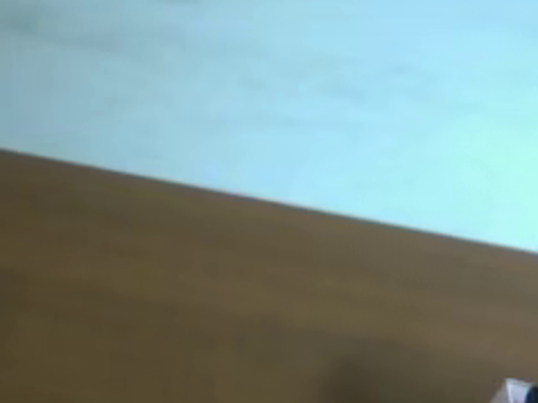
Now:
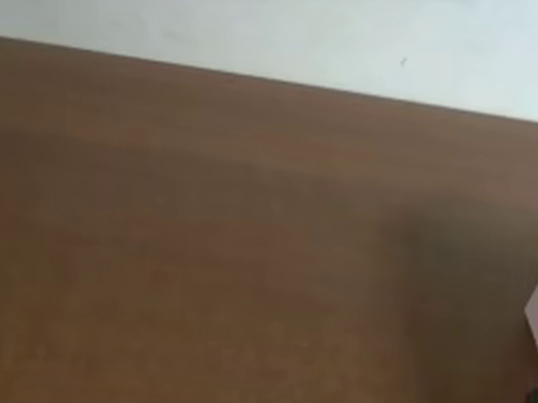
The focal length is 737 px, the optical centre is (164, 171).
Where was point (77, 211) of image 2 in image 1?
[37, 370]
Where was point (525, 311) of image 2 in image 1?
out of view
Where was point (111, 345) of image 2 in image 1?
out of view
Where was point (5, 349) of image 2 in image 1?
out of view
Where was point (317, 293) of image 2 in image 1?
out of view
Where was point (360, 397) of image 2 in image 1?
out of view
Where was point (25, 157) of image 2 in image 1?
out of view
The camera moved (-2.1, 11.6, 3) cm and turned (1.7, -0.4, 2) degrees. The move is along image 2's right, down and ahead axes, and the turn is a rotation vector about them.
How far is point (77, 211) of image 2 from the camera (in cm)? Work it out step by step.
Same point in image 1: (37, 370)
Lens distortion: small
With the camera's turn undone = (37, 370) rotated by (-1.7, 0.4, -2) degrees = (49, 398)
Parallax in y = 398 - 211 = 187 px
Pixels from centre = 398 - 171 = 227 px
Depth = (focal length * move down - pixels from centre * move ahead) / parallax = (737 * 11.6 - 227 * 3) / 187 = (8549.2 - 681) / 187 = 7868.2 / 187 = 42.1 cm
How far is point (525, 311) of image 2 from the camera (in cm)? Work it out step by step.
Same point in image 1: out of view, so can't triangulate
Depth: about 39.7 cm
